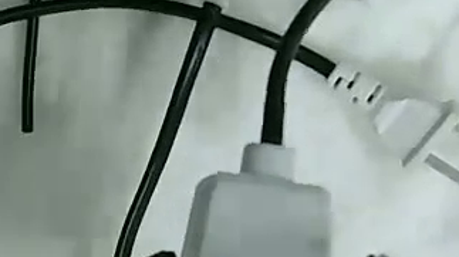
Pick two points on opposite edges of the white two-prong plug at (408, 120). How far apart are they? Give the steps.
True span ≈ 2.0 cm
Opposite edges: (396, 156), (416, 97)
Span in the image = √((416 − 396)² + (156 − 97)²) = 62 px
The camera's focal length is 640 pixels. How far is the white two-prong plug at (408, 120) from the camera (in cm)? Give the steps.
Distance from the camera = focal length × true span / span in the image = 640 × 2.0 / 62 = 20.6 cm
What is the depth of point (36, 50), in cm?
20.2
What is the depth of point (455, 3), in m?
0.198
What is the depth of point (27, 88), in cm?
20.1
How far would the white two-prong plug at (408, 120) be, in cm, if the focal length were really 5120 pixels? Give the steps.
Distance from the camera = focal length × true span / span in the image = 5120 × 2.0 / 62 = 165.2 cm
